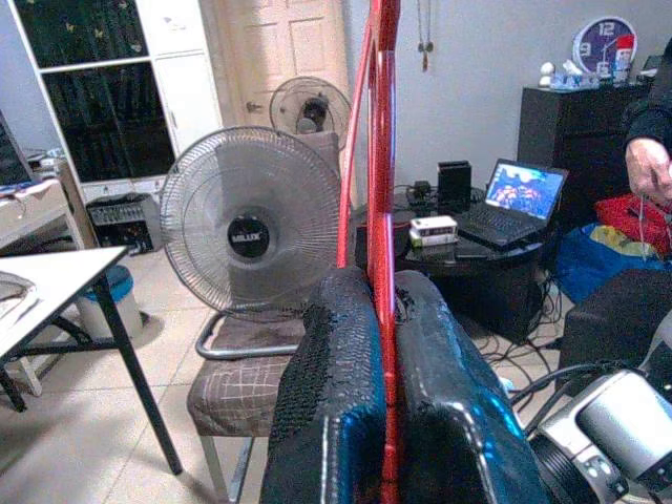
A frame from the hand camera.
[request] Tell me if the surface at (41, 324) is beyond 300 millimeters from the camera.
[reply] yes
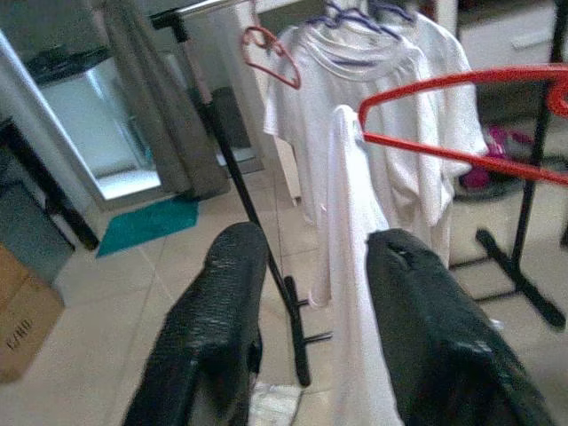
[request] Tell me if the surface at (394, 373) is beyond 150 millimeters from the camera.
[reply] no
